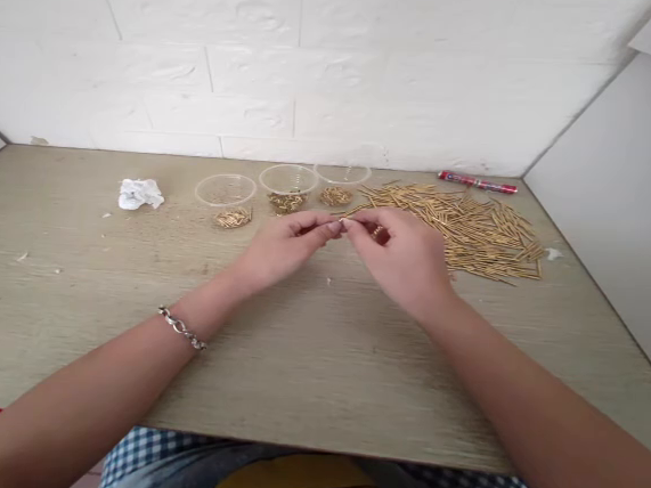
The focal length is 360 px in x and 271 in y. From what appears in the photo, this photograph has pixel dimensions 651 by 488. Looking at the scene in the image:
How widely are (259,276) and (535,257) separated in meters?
0.313

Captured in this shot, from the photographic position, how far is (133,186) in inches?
16.34

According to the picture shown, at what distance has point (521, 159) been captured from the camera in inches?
20.56

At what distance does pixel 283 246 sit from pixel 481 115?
0.335 m

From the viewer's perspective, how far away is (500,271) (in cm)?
41.8

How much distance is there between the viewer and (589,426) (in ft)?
0.874

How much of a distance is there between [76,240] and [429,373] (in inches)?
15.39

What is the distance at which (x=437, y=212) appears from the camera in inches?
18.46

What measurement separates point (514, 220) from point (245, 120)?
0.378 meters

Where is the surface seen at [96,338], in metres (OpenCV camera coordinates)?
(-0.203, 0.108, 0.318)

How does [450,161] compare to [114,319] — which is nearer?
[114,319]

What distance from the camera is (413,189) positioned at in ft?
1.650

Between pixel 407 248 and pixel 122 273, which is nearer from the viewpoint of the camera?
pixel 407 248

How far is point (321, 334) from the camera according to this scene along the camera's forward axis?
343 millimetres

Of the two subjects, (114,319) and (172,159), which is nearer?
(114,319)

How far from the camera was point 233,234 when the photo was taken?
41.2 cm

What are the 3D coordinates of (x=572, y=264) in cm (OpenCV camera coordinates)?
(25.9, 2.3, 43.9)

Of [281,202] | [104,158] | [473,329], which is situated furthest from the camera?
[104,158]

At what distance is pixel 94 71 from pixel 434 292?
0.490 metres

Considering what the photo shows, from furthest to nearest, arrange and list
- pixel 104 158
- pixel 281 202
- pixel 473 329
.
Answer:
pixel 104 158 > pixel 281 202 > pixel 473 329

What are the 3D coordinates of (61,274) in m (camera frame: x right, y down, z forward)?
(-0.274, 0.042, 0.354)

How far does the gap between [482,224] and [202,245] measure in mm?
331

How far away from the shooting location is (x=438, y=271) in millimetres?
296
